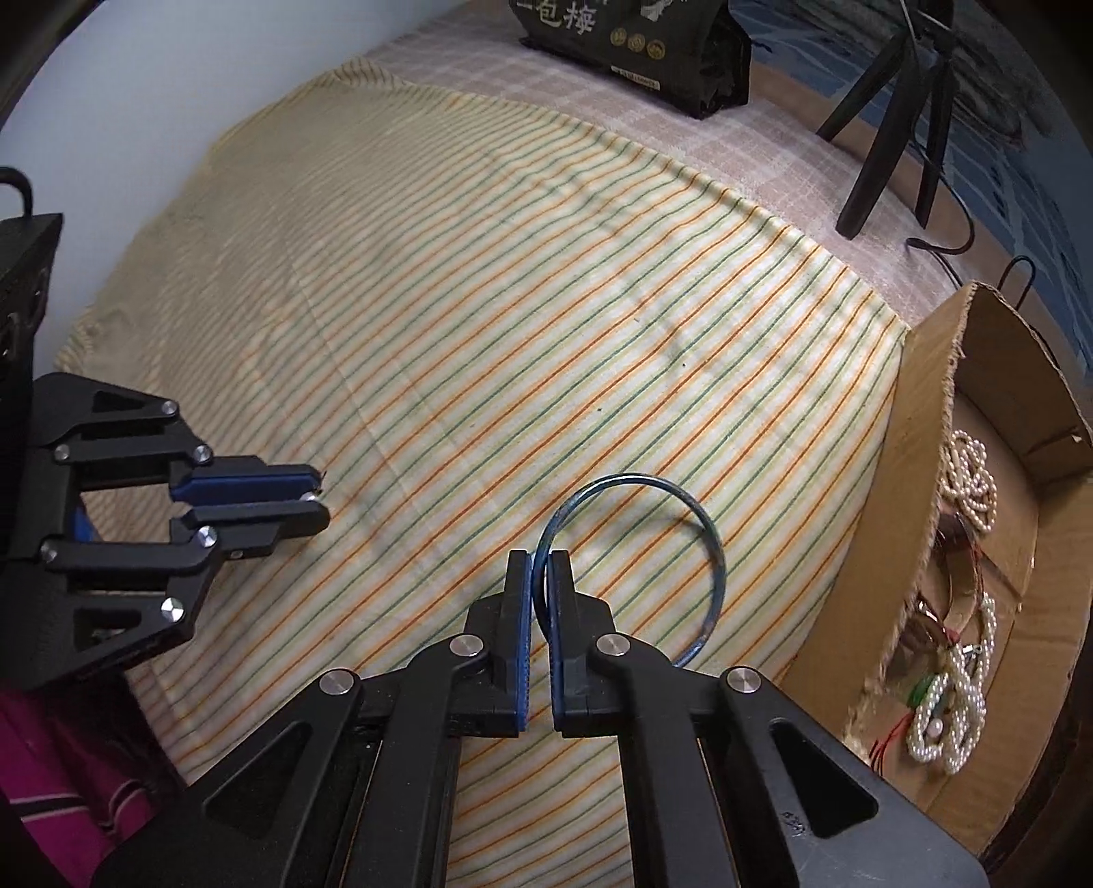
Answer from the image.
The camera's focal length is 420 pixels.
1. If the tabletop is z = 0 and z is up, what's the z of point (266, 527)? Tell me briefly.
Measured up from the tabletop, point (266, 527) is at 38 millimeters.
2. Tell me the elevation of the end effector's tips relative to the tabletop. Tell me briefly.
The tool tip's height over the tabletop is 16 millimeters.
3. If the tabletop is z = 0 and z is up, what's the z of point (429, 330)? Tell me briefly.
Measured up from the tabletop, point (429, 330) is at 0 millimeters.
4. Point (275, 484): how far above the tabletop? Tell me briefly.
Point (275, 484) is 32 millimeters above the tabletop.
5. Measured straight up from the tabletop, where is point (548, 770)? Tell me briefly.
Measured up from the tabletop, point (548, 770) is at 0 millimeters.
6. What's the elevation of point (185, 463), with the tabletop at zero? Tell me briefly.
Relative to the tabletop, the height of point (185, 463) is 55 millimeters.
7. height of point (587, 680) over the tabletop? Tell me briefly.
Measured up from the tabletop, point (587, 680) is at 68 millimeters.
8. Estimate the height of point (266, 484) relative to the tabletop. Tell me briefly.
Relative to the tabletop, the height of point (266, 484) is 34 millimeters.
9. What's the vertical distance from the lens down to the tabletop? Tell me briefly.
The camera is 150 millimeters above the tabletop.
